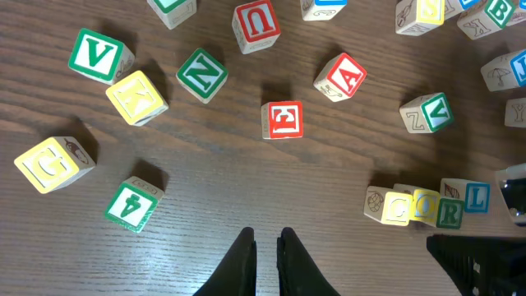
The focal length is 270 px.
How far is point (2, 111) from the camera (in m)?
0.204
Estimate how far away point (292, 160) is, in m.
0.254
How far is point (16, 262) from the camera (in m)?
0.210
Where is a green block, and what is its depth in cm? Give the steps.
Pixel: (449, 205)
Opposite edges: (448, 228), (452, 198)
Apparent size = √((452 − 448)² + (228 − 198)²) = 30 px
Actual size ≈ 2.9 cm
Distance from the camera = focal length × actual size ÷ apparent size = 270 × 2.9 ÷ 30 = 26.1 cm
